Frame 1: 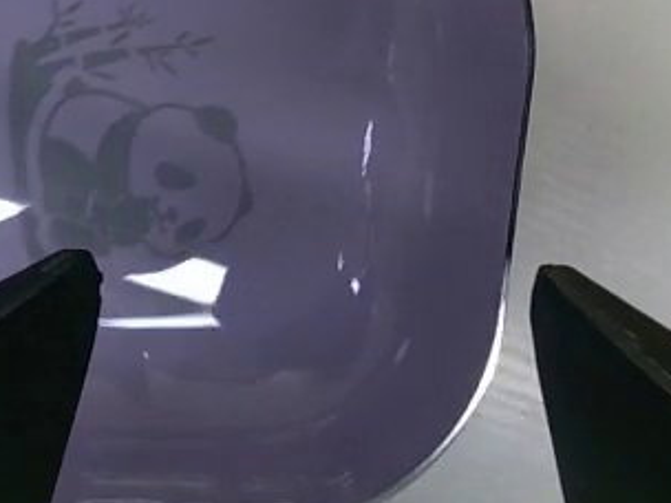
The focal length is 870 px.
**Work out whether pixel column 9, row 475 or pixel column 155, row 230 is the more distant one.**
Pixel column 155, row 230

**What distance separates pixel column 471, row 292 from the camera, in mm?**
171 mm

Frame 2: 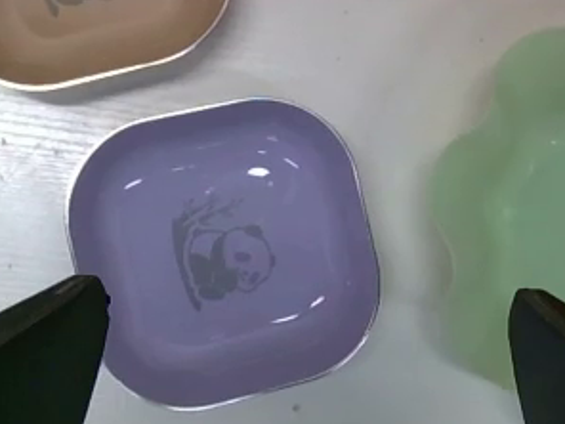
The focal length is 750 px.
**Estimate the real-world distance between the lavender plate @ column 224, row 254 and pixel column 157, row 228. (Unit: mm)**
37 mm

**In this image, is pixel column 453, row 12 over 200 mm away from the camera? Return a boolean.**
True

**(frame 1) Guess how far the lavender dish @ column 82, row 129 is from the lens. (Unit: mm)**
178 mm

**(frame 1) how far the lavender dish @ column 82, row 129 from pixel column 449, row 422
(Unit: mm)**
95 mm

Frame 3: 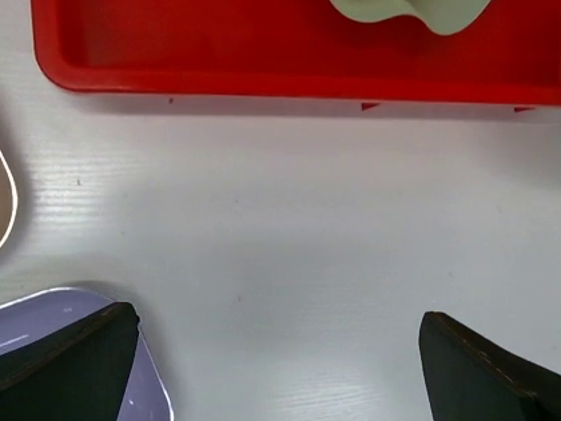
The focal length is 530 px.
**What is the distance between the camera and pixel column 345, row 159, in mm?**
414 mm

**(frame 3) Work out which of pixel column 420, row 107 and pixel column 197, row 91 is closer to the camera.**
Pixel column 197, row 91

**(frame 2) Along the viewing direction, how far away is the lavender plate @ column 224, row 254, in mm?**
401 mm

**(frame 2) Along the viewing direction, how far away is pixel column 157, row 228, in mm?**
398 mm

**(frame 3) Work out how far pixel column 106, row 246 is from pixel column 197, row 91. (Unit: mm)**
132 mm

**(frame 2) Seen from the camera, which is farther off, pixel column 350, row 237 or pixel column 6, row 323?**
Pixel column 350, row 237

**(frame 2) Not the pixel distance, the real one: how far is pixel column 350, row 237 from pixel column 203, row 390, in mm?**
107 mm

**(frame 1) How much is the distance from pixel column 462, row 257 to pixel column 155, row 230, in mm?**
66 mm

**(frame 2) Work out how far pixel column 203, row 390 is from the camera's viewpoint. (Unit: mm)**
380 mm

